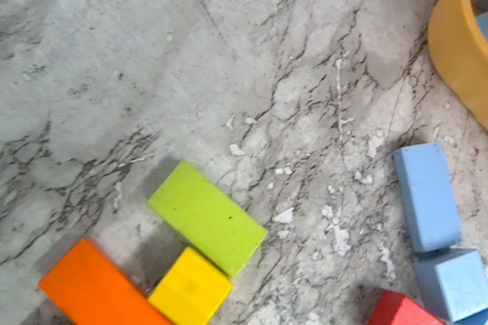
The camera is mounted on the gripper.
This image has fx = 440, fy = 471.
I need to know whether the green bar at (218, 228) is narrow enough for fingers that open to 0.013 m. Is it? No
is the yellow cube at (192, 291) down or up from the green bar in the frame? Down
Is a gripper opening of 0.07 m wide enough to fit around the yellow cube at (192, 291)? Yes
